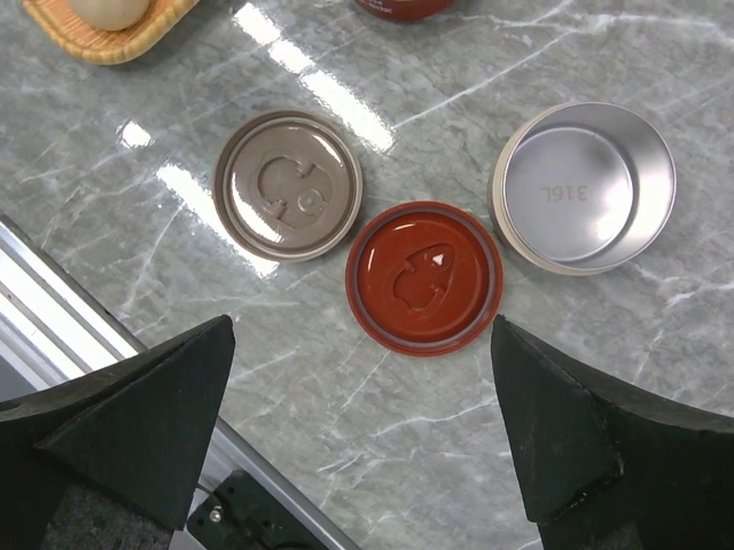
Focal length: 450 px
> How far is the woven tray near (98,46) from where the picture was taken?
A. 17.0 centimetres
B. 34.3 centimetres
B.
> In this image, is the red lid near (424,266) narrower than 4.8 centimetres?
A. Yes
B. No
B.
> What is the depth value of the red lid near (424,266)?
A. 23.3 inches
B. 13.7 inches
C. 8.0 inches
B.
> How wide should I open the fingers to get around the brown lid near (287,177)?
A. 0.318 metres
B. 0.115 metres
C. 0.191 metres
B.
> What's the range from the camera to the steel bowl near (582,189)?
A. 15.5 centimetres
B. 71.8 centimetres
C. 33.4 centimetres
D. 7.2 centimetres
C.
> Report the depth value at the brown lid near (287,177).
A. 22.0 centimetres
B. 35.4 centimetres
B.
